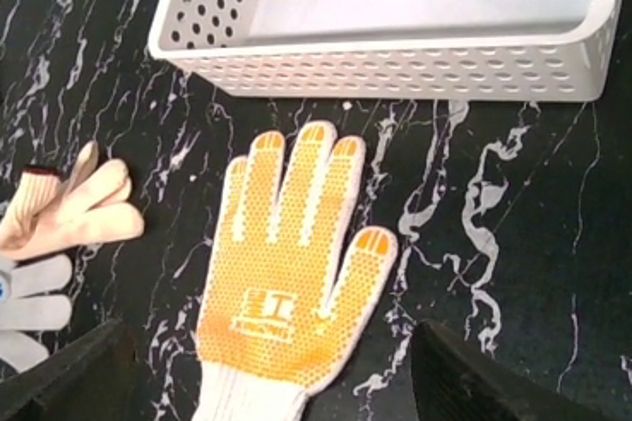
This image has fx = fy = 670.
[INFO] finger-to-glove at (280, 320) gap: 28.9 cm
